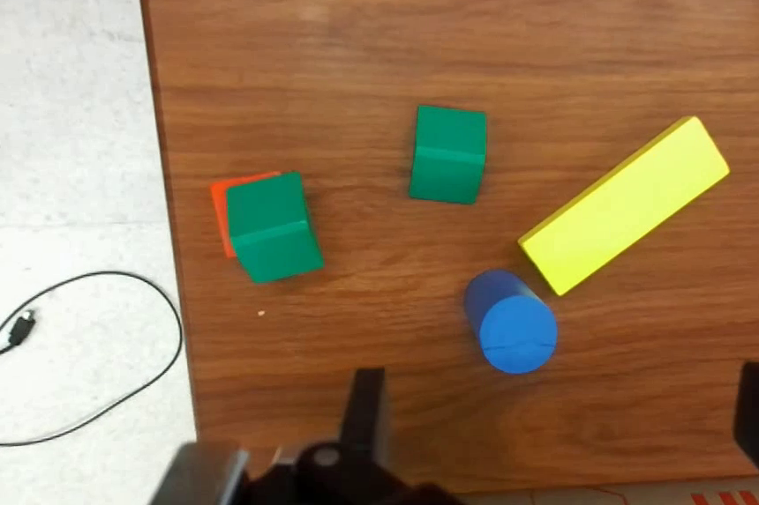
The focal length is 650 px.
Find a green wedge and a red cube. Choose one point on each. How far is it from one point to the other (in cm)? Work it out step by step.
Green wedge: pixel (448, 156), depth ≈ 26.9 cm
Red cube: pixel (219, 202), depth ≈ 25.9 cm
Difference in the image plane ≈ 9.4 cm
Depth difference = 26.9 - 25.9 = 1.0 cm
Straight-line distance = √(difference in the image plane² + depth difference²) = √(9.4² + 1.0²) = 9.5 cm
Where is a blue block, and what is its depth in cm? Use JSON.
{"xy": [520, 337], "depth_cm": 23.2}
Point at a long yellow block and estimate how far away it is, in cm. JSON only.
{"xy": [631, 206], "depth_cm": 28.2}
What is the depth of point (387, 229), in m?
0.296
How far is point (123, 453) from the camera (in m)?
1.107
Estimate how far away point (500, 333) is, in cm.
23.2
